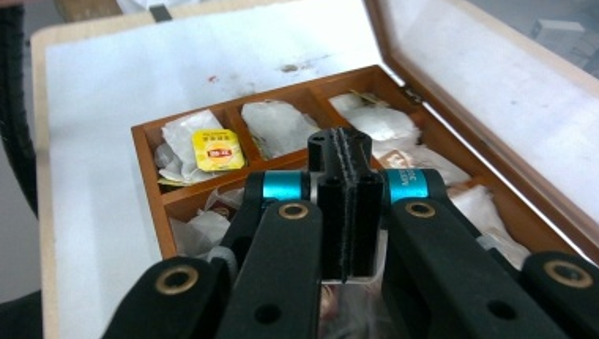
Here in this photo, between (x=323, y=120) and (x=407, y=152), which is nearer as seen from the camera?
(x=407, y=152)

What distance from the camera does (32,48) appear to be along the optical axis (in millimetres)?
368

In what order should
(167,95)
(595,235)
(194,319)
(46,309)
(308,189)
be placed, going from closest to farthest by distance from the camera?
1. (194,319)
2. (308,189)
3. (595,235)
4. (46,309)
5. (167,95)

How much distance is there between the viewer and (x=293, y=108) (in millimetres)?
256

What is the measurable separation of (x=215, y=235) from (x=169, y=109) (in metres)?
0.178

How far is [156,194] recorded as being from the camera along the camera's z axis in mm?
188

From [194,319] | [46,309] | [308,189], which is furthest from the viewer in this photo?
[46,309]

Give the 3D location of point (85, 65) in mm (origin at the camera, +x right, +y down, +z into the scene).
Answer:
(-215, -105, 350)

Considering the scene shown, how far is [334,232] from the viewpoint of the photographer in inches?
3.62

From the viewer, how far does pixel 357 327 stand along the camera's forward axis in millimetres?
148

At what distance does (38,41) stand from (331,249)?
16.96 inches

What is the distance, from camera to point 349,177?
0.301ft

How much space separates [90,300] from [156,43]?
0.931ft

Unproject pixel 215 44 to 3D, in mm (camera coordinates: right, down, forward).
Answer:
(-94, -139, 386)

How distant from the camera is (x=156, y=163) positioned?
219 mm

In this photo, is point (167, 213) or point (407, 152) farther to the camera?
point (407, 152)

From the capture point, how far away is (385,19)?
22.9 centimetres

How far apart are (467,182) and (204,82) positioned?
25.5cm

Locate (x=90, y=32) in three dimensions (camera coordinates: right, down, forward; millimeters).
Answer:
(-235, -154, 392)

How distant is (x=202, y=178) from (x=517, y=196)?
0.182m

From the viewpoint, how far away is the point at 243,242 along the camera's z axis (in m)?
0.082

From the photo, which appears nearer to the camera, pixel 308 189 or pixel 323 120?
pixel 308 189

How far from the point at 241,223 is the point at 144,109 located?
265 millimetres
